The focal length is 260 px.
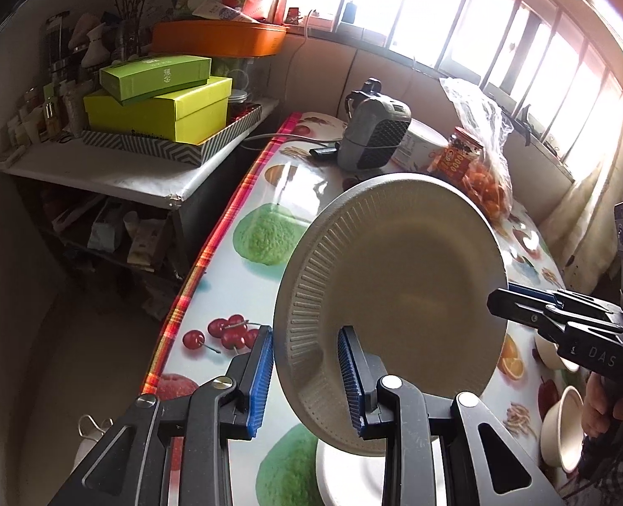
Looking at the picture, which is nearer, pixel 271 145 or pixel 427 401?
pixel 427 401

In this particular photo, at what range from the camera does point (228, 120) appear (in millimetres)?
431

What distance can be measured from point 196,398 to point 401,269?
0.123m

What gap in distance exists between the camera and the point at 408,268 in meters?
0.145

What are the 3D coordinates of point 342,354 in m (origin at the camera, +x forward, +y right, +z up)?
(0.102, 0.013, -0.042)

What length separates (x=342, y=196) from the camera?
125 millimetres

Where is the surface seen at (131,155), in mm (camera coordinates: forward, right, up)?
(331, -298, 168)

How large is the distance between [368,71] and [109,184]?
0.619 meters

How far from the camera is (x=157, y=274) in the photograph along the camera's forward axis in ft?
1.622

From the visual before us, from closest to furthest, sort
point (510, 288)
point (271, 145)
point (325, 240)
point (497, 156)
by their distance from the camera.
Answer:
point (325, 240) < point (510, 288) < point (271, 145) < point (497, 156)

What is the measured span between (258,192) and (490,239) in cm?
26.4

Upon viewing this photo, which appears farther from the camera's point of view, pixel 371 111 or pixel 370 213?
pixel 371 111

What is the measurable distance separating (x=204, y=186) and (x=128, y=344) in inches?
25.93

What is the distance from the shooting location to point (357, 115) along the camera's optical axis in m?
0.323

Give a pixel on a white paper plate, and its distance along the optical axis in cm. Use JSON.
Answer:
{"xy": [394, 296], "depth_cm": 14.2}

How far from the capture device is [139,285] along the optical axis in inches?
30.02

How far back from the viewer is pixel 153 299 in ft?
2.383

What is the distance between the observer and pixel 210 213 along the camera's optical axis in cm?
44.5
